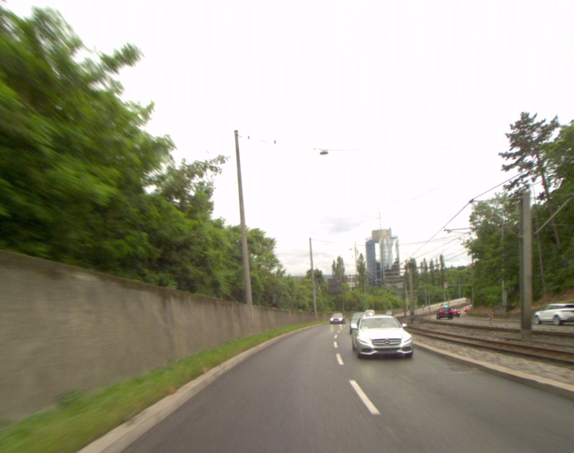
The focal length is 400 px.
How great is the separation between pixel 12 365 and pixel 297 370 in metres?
7.55

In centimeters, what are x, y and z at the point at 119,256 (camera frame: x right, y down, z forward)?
(-480, 89, 1148)

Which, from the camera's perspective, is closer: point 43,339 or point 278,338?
point 43,339

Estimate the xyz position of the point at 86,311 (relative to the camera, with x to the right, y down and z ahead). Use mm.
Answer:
(-3572, 1507, 6905)

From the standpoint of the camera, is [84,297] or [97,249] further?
[97,249]

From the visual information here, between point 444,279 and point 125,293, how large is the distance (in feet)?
246

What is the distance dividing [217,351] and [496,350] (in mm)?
10040

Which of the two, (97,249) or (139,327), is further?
(97,249)

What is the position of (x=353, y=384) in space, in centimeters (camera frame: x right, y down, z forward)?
(150, 355, 850)

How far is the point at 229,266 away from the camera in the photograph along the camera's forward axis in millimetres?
25270

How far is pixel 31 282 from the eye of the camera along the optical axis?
571 centimetres

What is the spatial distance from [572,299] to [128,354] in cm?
3781

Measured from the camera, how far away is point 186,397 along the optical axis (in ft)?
23.3

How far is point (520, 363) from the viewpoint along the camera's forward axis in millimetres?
10253

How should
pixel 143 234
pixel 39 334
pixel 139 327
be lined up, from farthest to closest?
pixel 143 234 → pixel 139 327 → pixel 39 334

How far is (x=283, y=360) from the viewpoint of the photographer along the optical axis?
43.5ft

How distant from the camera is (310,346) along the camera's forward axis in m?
18.2

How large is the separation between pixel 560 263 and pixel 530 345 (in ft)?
95.6

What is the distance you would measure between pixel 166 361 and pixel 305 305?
4210cm

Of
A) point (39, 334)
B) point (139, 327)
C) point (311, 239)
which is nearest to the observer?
point (39, 334)

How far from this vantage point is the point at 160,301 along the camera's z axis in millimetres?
10791

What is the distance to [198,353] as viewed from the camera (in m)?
12.8

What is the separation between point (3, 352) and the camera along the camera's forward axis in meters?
4.78
